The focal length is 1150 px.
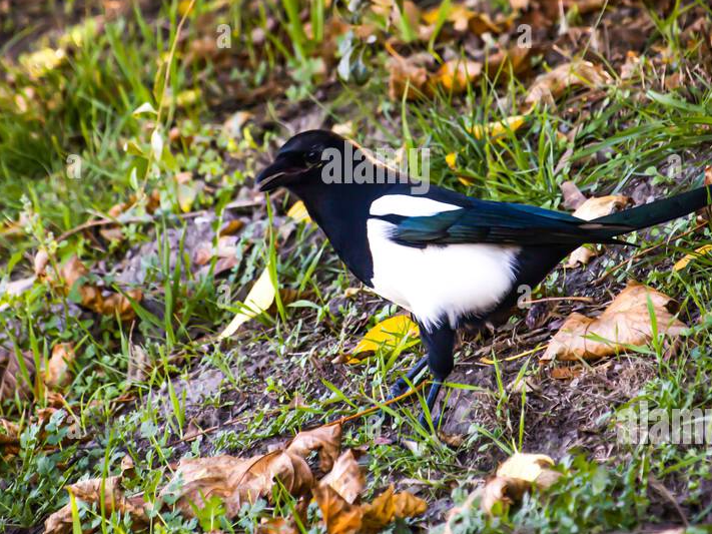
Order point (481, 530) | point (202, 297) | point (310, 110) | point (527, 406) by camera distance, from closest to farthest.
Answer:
1. point (481, 530)
2. point (527, 406)
3. point (202, 297)
4. point (310, 110)

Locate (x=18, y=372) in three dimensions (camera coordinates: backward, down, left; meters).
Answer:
(-3.14, 0.28, 0.92)

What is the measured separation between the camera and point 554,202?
3.06m

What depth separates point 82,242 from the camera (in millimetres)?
3501

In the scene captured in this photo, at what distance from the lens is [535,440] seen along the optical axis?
2414 mm

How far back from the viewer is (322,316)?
9.96 feet

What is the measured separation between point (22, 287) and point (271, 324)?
0.85 m

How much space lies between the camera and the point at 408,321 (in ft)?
9.33

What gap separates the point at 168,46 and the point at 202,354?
1588 mm

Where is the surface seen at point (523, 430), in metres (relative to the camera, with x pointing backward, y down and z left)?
(-2.41, 0.34, -0.35)

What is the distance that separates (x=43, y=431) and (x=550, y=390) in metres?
1.31

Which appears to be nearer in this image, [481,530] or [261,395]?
[481,530]

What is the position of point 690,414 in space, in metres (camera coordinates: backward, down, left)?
(-2.24, 0.29, -0.65)

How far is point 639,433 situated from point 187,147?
205cm

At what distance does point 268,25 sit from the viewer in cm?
413

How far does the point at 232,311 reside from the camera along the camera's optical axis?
10.4 feet

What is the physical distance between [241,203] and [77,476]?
1.08 meters

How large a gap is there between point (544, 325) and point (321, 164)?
665 millimetres

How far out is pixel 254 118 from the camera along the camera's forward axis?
3931mm

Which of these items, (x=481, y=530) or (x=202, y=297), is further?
(x=202, y=297)

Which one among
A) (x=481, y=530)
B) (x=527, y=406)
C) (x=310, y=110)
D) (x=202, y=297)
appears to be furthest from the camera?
(x=310, y=110)

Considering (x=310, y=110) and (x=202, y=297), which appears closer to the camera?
(x=202, y=297)

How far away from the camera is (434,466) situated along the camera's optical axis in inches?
95.8
